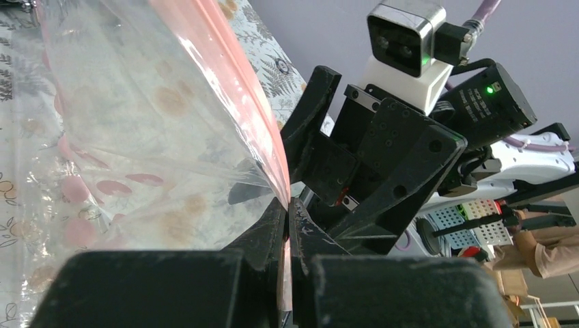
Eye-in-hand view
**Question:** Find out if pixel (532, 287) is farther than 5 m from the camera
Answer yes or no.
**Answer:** no

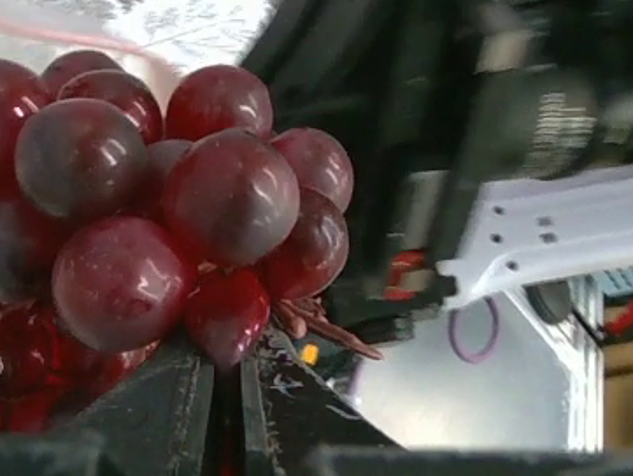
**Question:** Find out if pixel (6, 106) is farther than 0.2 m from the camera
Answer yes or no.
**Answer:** no

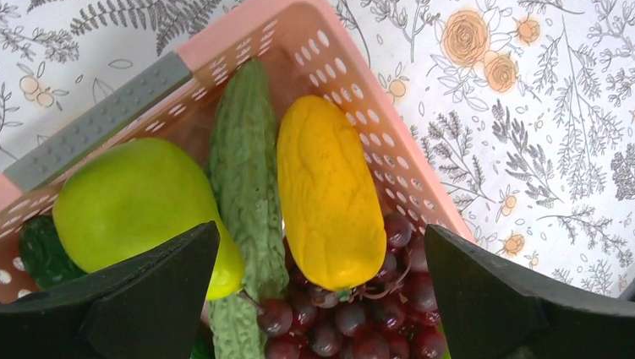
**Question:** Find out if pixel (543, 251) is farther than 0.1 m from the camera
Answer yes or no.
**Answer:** yes

